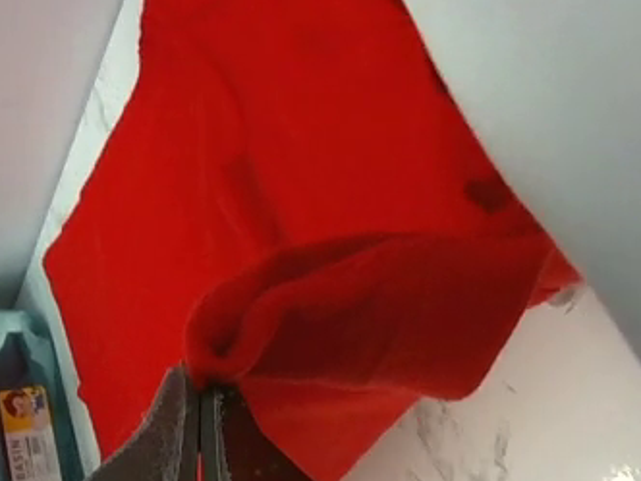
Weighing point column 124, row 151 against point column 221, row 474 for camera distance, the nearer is point column 221, row 474.
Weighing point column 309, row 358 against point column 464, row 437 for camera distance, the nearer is point column 309, row 358.
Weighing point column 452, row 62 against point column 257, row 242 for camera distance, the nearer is point column 452, row 62.
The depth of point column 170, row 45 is 41.9 centimeters.
